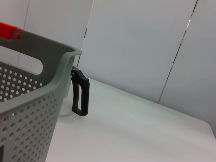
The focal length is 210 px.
### Along the viewing direction, how far away is pixel (91, 72) in mm? Tell me briefly.
About 925 millimetres from the camera.

### Along the viewing direction, how far away is pixel (190, 139) in mm? Tell me briefly.
About 597 millimetres from the camera.

### Along the viewing direction, how far away is pixel (28, 124) in mm? Tell me briefly.
About 213 millimetres from the camera.

### Along the viewing direction, how far away is pixel (72, 88) in mm? Tell me briefly.
About 696 millimetres from the camera.

### Along the viewing direction, how far away is pixel (155, 132) in mm? Tell me briefly.
About 570 millimetres from the camera.

### Along the viewing direction, how far away is pixel (12, 93) in mm? Tell me briefly.
About 354 millimetres from the camera.

